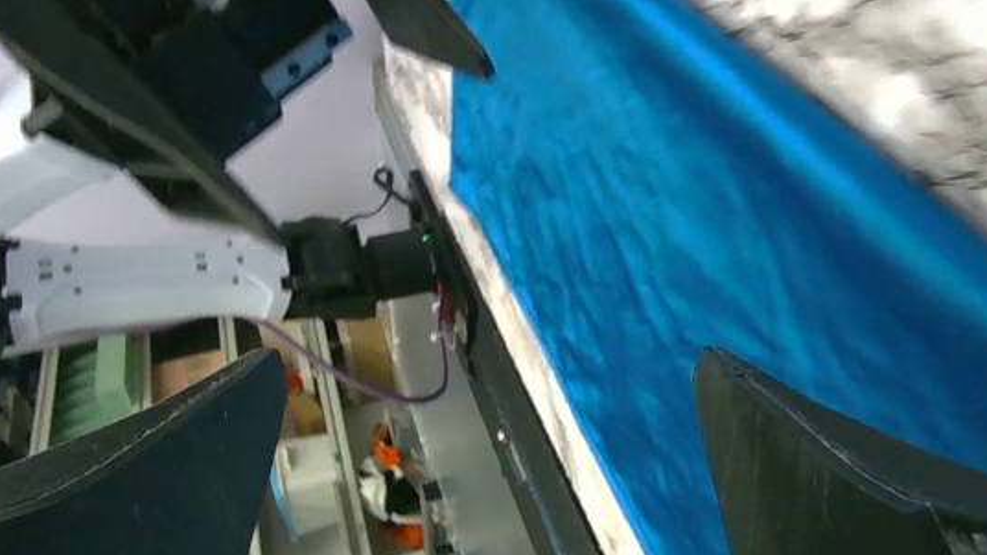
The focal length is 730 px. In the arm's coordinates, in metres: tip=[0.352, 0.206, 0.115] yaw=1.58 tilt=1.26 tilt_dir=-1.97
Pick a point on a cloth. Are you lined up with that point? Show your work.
Cloth: pixel (673, 207)
Spot straight below the gripper: (863, 281)
Gap right in the picture ≈ -0.089 m
Gap up in the picture ≈ -0.016 m (measured in the arm's xy plane; from this camera angle, the point appears above the landing spot)
Picture right, in the arm's axes = (cos(yaw), sin(yaw)) = (cos(1.58), sin(1.58)) = (-0.009, 1.000)
Picture up, in the arm's axes = (-sin(yaw), cos(yaw)) = (-1.000, -0.009)
Move = gap right × picture right + gap up × picture up = -0.089 × (-0.009, 1.000) + (-0.016) × (-1.000, -0.009) = (0.017, -0.089) m
Goal = tip + move = (0.352, 0.206) + (0.017, -0.089) = (0.369, 0.117) m
Length of the move = √(0.017² + (-0.089)²) = 0.091 m
Lined up (within 0.02 m)? 0.091 ≥ 0.02, so no
